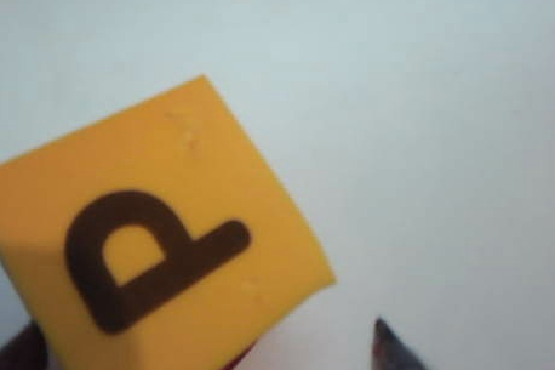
The gripper is lined up with the yellow block seen at x=149, y=238 once it moves 11 millimetres left and 12 millimetres up.
Moving straight along its axis, the tool tip reaches the level of the yellow block seen at x=149, y=238 after 12 millimetres.
